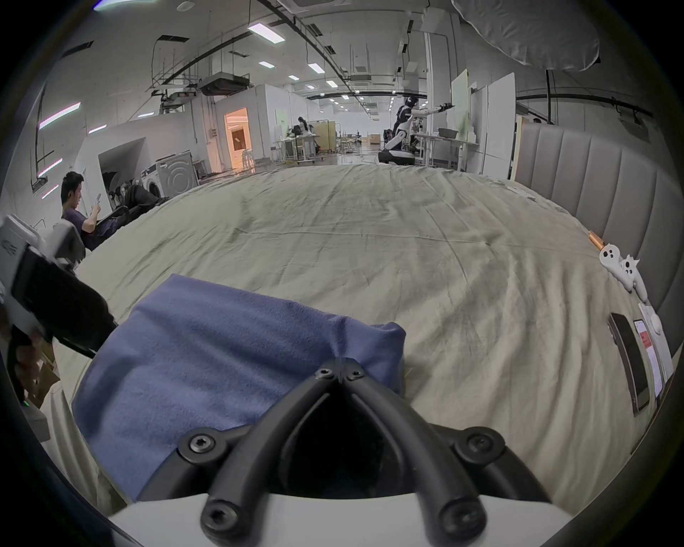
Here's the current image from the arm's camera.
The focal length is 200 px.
What depth does the camera see point (273, 149) at? A rough figure will do.
566 centimetres.
What depth does the camera see point (510, 246) at? A rough figure will do.
24 centimetres.
What depth does the camera see point (495, 171) at? A rough figure will do.
209 centimetres.
